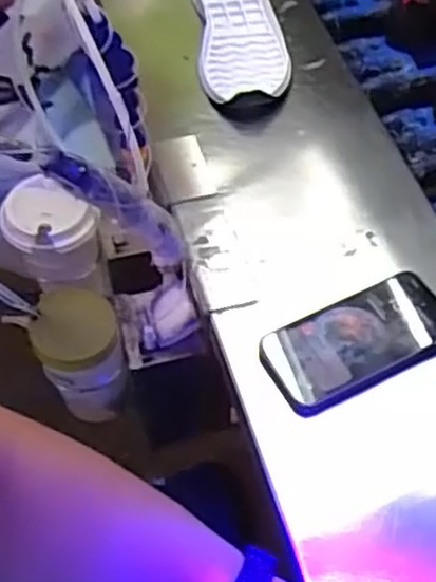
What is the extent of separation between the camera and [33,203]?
2.693ft

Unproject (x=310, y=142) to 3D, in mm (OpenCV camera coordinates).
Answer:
(102, -160, 866)

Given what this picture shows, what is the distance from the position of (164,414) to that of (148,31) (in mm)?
630

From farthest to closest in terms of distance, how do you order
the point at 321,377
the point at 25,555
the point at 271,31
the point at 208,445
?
the point at 271,31
the point at 208,445
the point at 321,377
the point at 25,555

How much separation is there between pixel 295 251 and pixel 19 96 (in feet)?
1.19

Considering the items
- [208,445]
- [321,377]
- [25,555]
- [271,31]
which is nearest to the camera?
[25,555]

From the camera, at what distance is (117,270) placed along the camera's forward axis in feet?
2.76

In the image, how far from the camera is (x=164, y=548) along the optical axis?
0.47 m

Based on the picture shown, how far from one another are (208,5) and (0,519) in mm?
726

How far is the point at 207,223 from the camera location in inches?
30.33

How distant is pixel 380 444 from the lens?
4.214ft

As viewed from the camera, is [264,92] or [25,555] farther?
[264,92]

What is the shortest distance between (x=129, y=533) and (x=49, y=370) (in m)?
0.30

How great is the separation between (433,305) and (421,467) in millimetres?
652

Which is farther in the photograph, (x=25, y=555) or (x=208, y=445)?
(x=208, y=445)

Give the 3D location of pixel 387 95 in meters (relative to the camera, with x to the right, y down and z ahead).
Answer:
(0.209, -0.238, 0.969)

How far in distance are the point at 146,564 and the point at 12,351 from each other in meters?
0.41

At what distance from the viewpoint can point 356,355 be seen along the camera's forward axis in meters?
0.65

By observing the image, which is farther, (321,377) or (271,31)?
(271,31)

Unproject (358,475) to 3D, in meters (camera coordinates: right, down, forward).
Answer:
(0.236, 0.310, 1.297)

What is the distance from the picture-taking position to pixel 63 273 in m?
0.85

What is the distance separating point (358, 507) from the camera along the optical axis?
1.29 metres

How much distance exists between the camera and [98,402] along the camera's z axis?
2.628 feet
